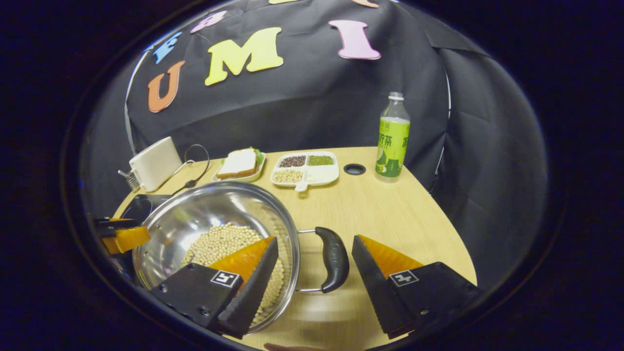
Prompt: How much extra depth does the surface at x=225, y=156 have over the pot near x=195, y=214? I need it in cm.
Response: approx. 41.8 centimeters

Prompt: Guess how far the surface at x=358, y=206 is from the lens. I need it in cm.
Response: approx. 26.5 centimeters

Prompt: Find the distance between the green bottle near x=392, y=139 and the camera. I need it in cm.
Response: approx. 25.5 centimeters

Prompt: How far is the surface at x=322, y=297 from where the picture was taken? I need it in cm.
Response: approx. 13.3 centimeters

